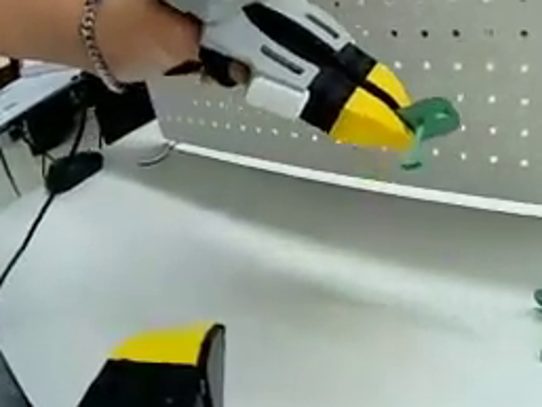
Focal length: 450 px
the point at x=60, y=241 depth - 486 millimetres
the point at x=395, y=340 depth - 270 millimetres
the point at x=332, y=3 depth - 342 millimetres
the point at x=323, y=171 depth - 461 millimetres
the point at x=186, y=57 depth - 245 millimetres
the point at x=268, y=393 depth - 262 millimetres
